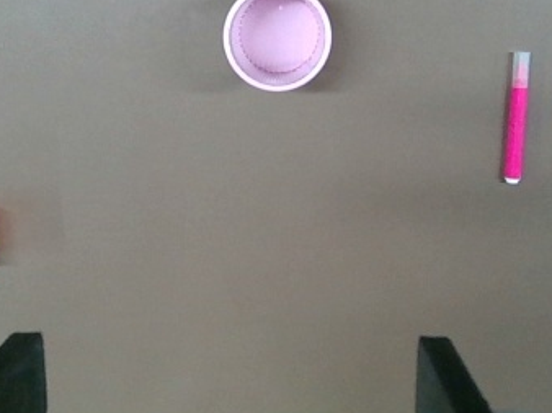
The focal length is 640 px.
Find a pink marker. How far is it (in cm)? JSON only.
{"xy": [521, 57], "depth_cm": 61.7}
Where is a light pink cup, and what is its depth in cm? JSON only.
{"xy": [278, 28], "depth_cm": 61.3}
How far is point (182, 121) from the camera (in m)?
0.64
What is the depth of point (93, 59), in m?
0.63
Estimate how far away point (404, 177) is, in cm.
64.6
